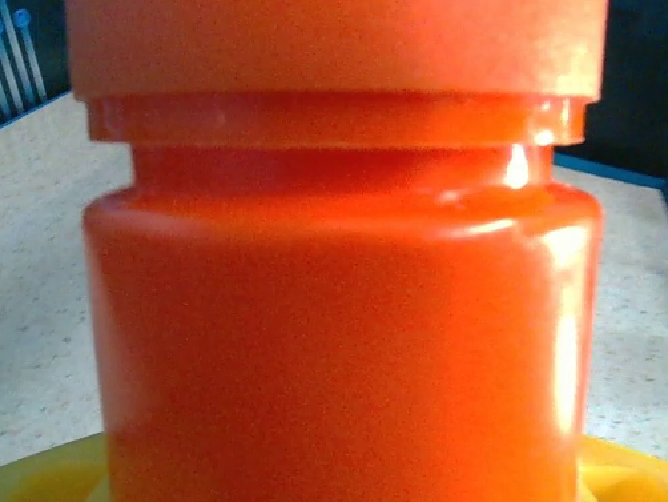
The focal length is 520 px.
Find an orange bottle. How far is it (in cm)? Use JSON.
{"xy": [343, 258], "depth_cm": 4.3}
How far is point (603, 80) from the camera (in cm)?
58.9
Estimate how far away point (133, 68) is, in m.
0.045
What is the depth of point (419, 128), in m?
0.044
